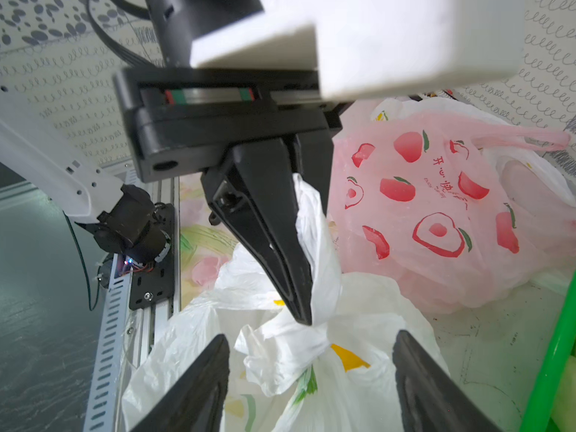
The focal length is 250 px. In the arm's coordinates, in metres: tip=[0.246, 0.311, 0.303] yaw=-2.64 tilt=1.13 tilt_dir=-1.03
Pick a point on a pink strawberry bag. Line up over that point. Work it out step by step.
Pink strawberry bag: at (433, 227)
Spot straight below the gripper: (313, 357)
Error right in the image ≈ 0.156 m
Error up in the image ≈ 0.171 m
Image right, in the arm's axes = (cos(yaw), sin(yaw)) = (cos(-2.64), sin(-2.64)) = (-0.877, -0.481)
Image up, in the arm's axes = (-sin(yaw), cos(yaw)) = (0.481, -0.877)
Move = error right × image right + error up × image up = 0.156 × (-0.877, -0.481) + 0.171 × (0.481, -0.877) = (-0.055, -0.225) m
Target = tip + move = (0.246, 0.311) + (-0.055, -0.225) = (0.191, 0.086) m
Distance to move = √((-0.055)² + (-0.225)²) = 0.232 m
Lined up already (within 0.02 m)? 0.232 ≥ 0.02, so no
